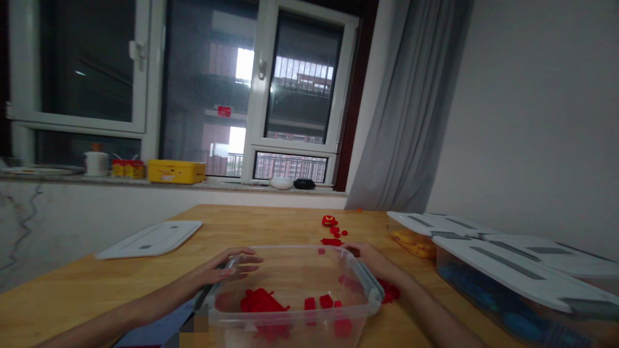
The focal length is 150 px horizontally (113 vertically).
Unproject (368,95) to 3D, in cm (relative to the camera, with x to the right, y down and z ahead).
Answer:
(33.3, -64.5, 94.3)

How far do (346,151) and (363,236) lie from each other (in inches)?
25.48

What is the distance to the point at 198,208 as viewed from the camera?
78.0cm

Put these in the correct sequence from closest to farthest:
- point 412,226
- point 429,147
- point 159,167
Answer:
point 412,226
point 159,167
point 429,147

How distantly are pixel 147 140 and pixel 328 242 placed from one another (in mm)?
1184

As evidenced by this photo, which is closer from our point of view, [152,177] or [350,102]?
[152,177]

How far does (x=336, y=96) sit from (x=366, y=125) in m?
0.37

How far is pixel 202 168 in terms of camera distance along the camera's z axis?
36.07 inches

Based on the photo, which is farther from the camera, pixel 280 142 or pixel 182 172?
pixel 280 142

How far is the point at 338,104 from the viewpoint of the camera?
106.4 centimetres

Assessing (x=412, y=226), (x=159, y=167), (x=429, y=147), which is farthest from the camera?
(x=429, y=147)

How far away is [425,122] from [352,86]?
0.55m

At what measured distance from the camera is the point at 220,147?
774.9cm

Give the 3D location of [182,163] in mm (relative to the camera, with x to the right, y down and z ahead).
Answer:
(-660, -74, 778)

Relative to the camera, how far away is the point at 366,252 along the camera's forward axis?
1.144ft

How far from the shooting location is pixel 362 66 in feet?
3.18

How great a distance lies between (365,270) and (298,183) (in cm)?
73.0

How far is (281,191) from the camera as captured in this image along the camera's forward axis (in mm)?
927

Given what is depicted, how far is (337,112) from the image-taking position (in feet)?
3.51

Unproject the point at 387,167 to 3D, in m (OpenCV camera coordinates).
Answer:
(0.461, -0.063, 0.977)

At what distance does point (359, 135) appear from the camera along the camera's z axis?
0.97 metres

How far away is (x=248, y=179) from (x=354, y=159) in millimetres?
705
